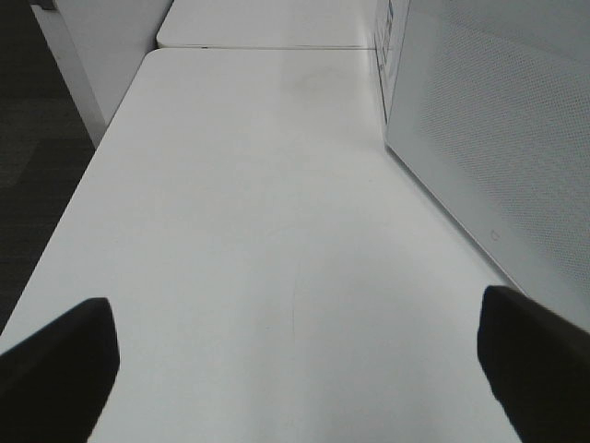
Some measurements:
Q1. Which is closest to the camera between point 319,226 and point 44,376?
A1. point 44,376

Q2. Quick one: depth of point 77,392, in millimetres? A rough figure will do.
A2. 101mm

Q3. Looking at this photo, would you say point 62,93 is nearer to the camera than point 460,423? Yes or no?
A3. no

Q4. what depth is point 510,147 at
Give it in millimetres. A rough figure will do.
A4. 341mm

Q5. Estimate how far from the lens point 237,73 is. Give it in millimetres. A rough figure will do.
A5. 603mm

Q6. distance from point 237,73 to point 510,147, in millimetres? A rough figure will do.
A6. 375mm

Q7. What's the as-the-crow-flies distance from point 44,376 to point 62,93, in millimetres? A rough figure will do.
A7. 1789mm

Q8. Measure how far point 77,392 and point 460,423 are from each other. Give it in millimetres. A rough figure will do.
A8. 298mm

